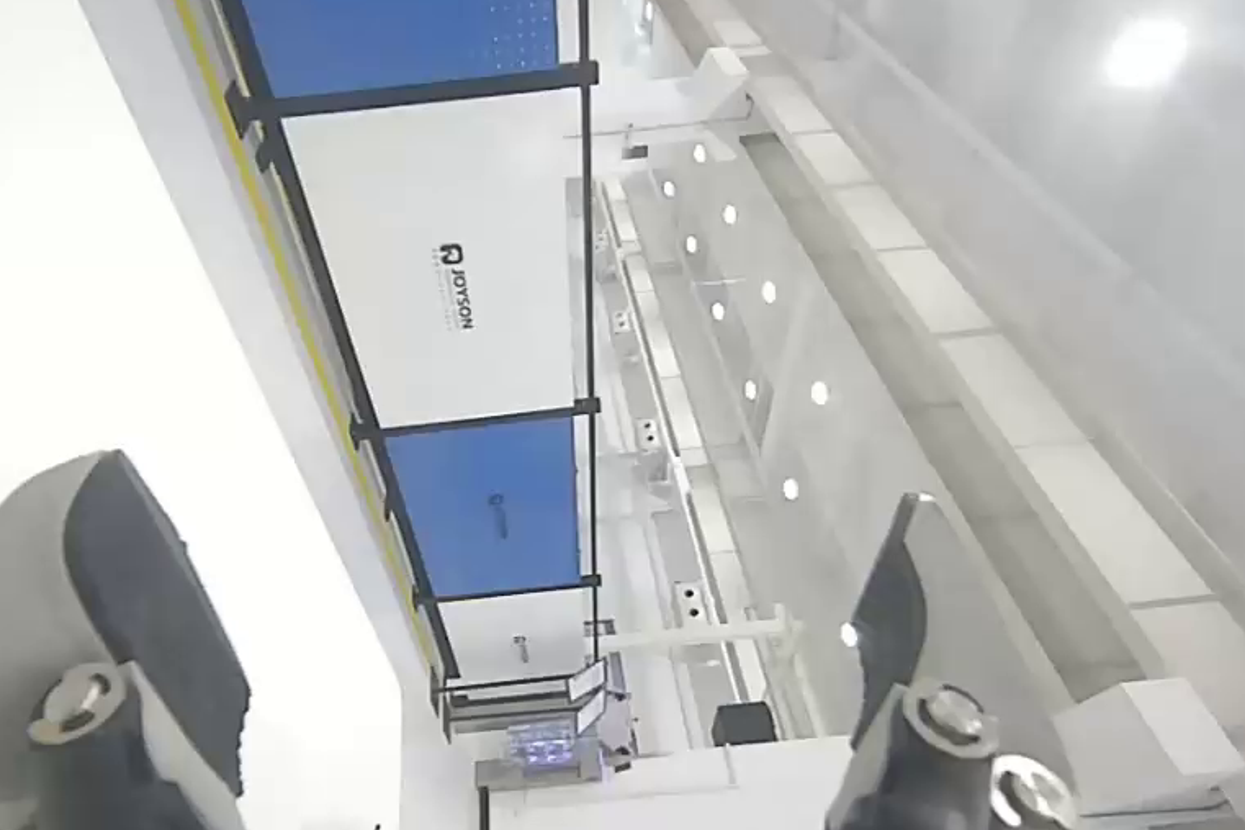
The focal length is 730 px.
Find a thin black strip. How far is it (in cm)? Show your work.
Position in the image: (561, 77)
Endpoints: (250, 111), (598, 72)
Size in pixels = sqrt((598 - 250)^2 + (111 - 72)^2) = 350 px
Actual size ≈ 105.4 cm
Depth = focal length * actual size / size in pixels = 730 * 105.4 / 350 = 219.8 cm
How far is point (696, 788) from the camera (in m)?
4.275
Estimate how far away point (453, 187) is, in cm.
234.8
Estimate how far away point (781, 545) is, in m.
6.596
